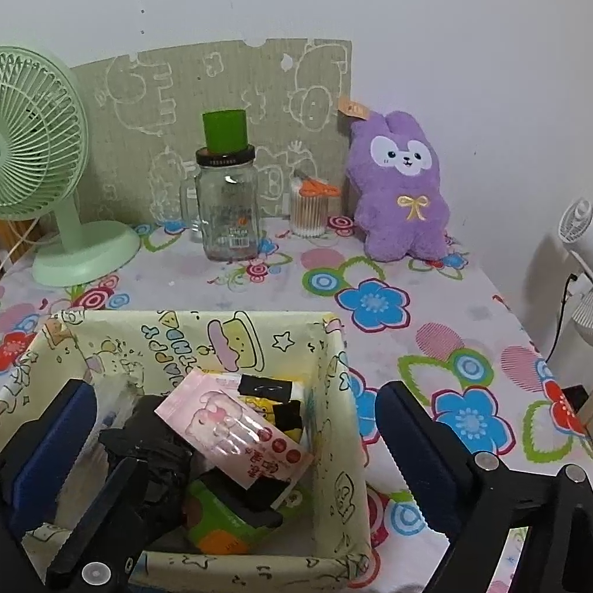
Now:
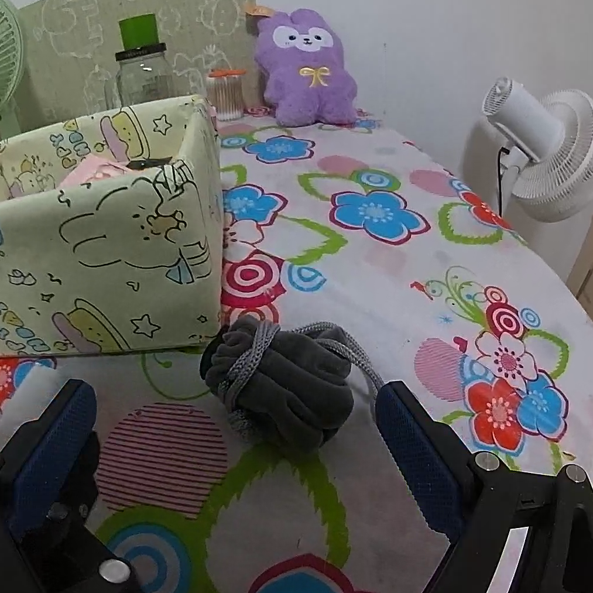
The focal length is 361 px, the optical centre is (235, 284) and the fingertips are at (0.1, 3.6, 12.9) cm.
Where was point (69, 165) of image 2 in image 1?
[166, 365]
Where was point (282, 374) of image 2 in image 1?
out of view
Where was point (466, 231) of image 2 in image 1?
[544, 444]
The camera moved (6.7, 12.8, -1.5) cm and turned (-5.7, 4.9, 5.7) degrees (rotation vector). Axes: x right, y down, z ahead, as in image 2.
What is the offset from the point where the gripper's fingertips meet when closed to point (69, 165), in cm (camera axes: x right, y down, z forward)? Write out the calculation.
Match in image 1: (166, 365)
Lens distortion: too large to triangulate
Estimated depth ≈ 25.4 cm
Right of the camera ≈ -13.1 cm
Down from the camera ≈ -9.4 cm
From the fingertips = (right, down, depth) - fingertips = (-13.1, -9.4, 25.4) - (0.1, 3.6, 12.9) = (-13.2, -13.0, 12.5) cm
Is that point where the fingertips would close? no
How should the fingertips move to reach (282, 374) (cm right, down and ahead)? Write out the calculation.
Match in image 1: out of view, so can't triangulate
Estimated depth ≈ 12.9 cm
Right of the camera = (x - centre x) · depth / focal length = (282 - 235) · 12.9 / 361 = 1.7 cm
Down from the camera = (y - centre y) · depth / focal length = (374 - 284) · 12.9 / 361 = 3.2 cm
From the fingertips = (right, down, depth) - fingertips = (1.7, 3.2, 12.9) - (0.1, 3.6, 12.9) = (1.6, -0.4, 0.0) cm
Is that point where the fingertips would close? yes
